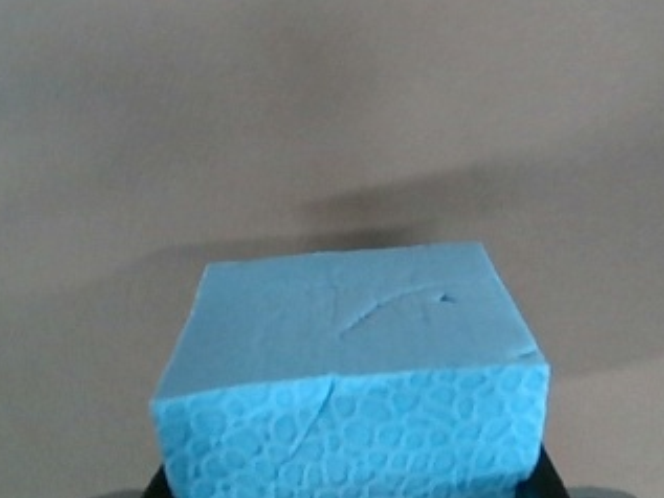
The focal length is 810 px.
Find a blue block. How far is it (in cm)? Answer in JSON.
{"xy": [348, 411], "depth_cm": 12.0}
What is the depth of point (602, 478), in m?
0.238
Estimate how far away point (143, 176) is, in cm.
19.7
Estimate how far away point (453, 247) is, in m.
0.174
